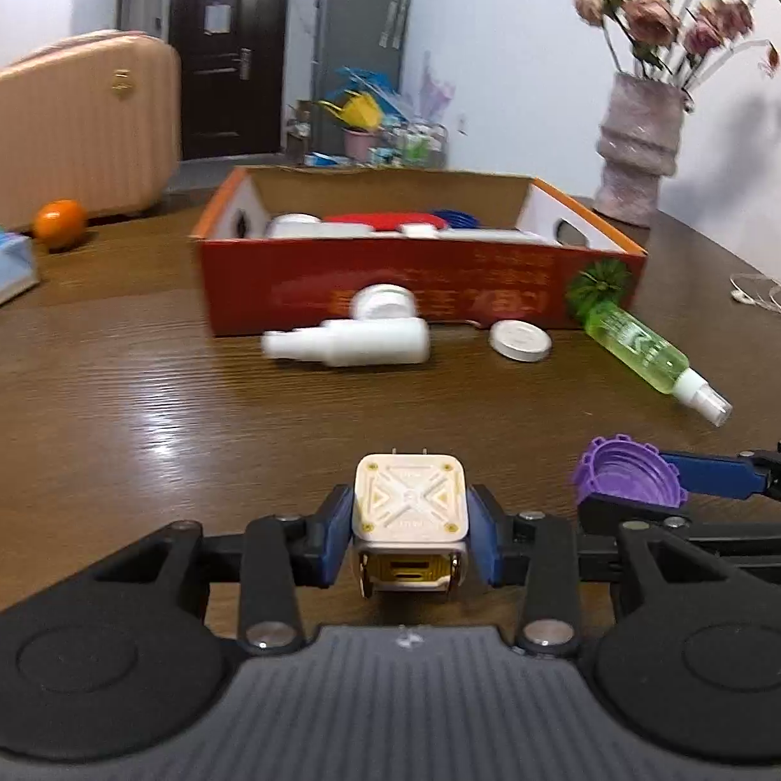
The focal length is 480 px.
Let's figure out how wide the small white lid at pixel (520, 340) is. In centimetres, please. Just about 4.4cm.
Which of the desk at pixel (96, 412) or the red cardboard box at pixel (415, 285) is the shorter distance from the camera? It looks like the desk is nearer.
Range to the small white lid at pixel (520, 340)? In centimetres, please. Roughly 32.1cm from the viewpoint.
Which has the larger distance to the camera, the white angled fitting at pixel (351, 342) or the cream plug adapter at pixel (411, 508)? I think the white angled fitting.
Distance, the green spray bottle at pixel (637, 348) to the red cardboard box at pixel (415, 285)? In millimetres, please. roughly 160mm
